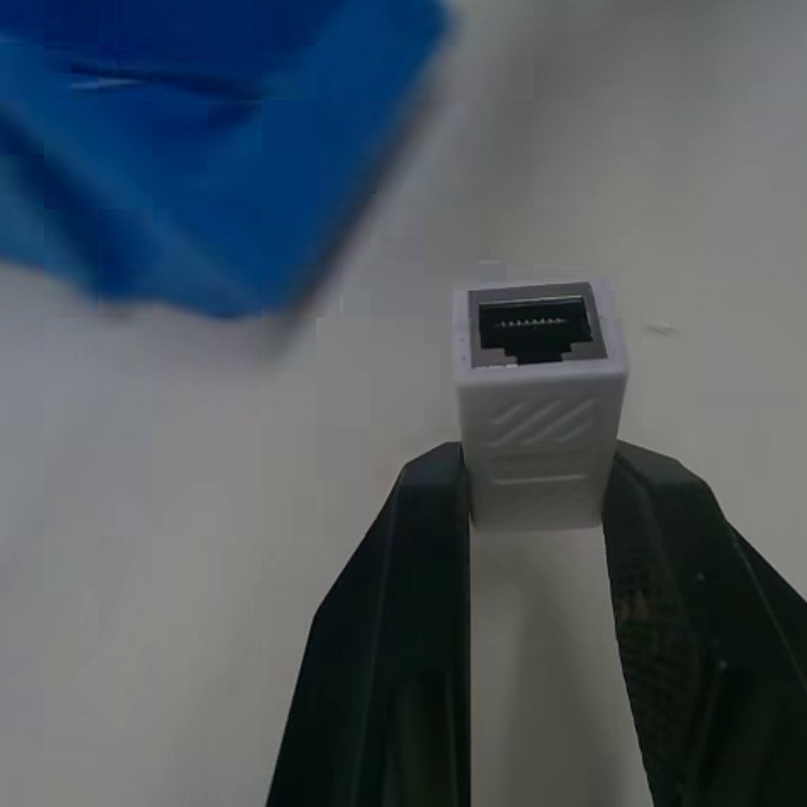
I'd like the distance from the camera to the white coupler located at (x=541, y=408). Spell it out. Answer: eight centimetres
Set the gripper width for the white coupler located at (x=541, y=408): how wide is it? Spell it out. Answer: two centimetres
